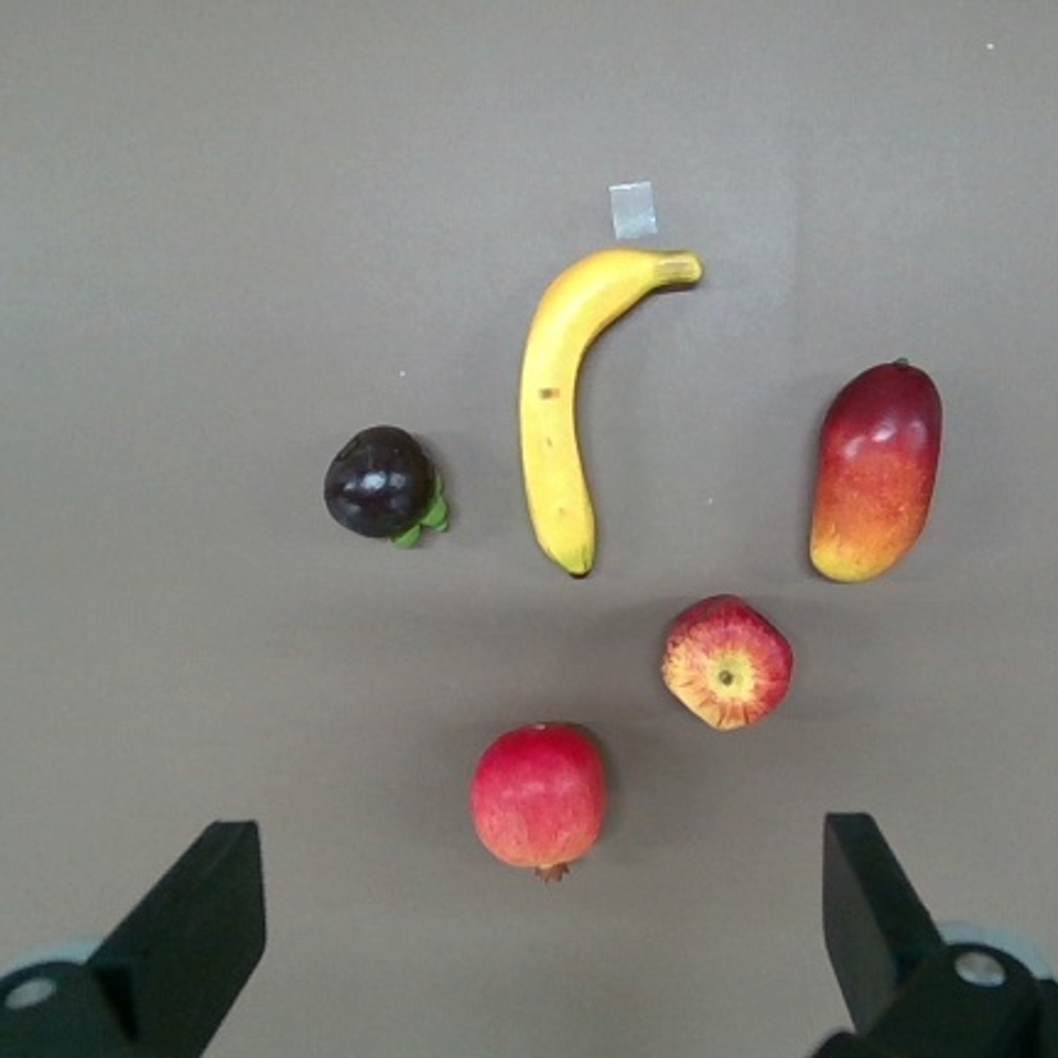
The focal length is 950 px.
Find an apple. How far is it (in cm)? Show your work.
Position in the image: (725, 661)
Opposite edges: (679, 616), (773, 710)
Size in the image = sqrt((773 - 679)^2 + (710 - 616)^2) = 133 px
True size ≈ 7.1 cm
Distance from the camera = focal length * true size / size in the image = 950 * 7.1 / 133 = 50.7 cm
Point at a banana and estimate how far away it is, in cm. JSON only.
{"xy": [553, 396], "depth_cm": 51.8}
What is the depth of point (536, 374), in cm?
51.7
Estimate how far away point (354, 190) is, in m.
0.548
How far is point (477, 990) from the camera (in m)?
0.597
